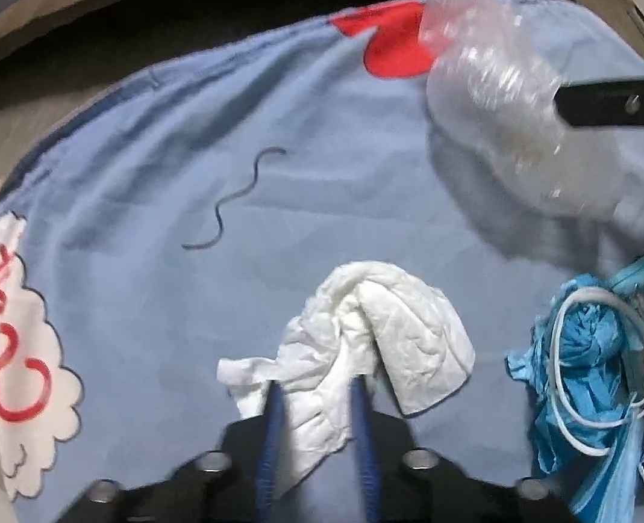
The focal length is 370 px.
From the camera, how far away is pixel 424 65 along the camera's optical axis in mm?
178

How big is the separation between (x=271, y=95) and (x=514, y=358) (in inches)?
6.31

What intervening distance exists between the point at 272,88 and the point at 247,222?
72 mm

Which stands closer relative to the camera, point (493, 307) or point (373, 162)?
point (493, 307)

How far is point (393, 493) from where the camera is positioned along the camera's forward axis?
0.220 ft

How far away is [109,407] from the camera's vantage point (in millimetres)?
124

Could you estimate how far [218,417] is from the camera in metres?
0.124

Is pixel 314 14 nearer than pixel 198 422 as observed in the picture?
No

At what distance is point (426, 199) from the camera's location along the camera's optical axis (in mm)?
154

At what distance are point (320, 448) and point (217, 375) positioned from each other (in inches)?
1.84

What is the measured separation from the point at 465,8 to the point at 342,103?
7.5 centimetres

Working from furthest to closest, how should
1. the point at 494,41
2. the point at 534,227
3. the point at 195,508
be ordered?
the point at 534,227 > the point at 494,41 > the point at 195,508

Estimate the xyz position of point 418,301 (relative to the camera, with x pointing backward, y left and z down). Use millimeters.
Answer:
(-125, -33, 14)

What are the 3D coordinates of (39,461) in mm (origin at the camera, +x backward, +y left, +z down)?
(-113, 129, 87)

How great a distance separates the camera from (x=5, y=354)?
12.4 cm

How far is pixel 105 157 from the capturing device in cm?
15.7

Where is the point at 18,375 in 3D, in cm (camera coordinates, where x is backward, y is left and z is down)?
(-12.3, 14.1, 4.8)

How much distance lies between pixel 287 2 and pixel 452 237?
62.7 centimetres

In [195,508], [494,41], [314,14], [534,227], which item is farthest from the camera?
[314,14]

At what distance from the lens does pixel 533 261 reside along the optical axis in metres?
0.144

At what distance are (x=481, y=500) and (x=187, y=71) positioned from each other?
0.715ft

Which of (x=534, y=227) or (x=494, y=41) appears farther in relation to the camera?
(x=534, y=227)

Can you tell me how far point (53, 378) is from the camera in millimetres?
127
